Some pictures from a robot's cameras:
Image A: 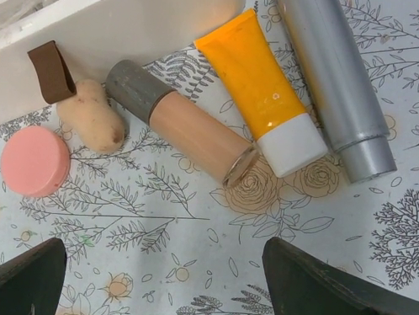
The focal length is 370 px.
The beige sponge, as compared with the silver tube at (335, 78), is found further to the left in the image.
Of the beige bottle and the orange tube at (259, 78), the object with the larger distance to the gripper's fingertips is the orange tube.
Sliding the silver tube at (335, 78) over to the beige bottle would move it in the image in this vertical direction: down.
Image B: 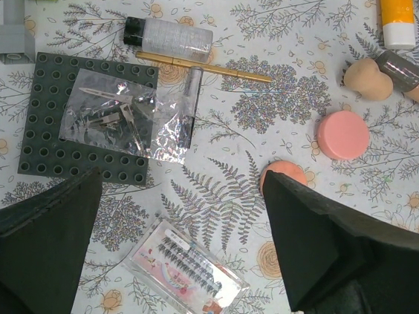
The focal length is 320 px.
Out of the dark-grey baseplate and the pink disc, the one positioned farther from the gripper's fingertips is the pink disc.
